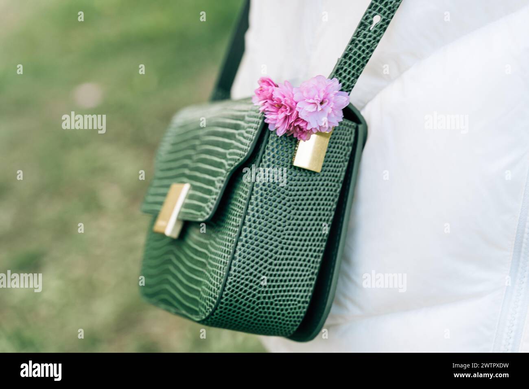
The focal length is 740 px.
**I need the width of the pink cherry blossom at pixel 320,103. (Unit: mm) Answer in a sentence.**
The pink cherry blossom at pixel 320,103 has a width of 35 mm.

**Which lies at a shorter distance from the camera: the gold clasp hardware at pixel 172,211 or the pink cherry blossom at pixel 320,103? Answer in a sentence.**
In the depth comparison of the gold clasp hardware at pixel 172,211 and the pink cherry blossom at pixel 320,103, the closer one is the pink cherry blossom.

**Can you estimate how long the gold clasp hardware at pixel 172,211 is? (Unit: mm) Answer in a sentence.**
Taking its longest dimension, the gold clasp hardware at pixel 172,211 measures about 41 mm.

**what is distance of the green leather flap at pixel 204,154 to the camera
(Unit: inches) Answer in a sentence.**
Along the camera's viewing axis, the green leather flap at pixel 204,154 is 22.0 in out.

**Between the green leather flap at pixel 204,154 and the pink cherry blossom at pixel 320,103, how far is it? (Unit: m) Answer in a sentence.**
The pink cherry blossom at pixel 320,103 and the green leather flap at pixel 204,154 sit about 0.128 m from each other.

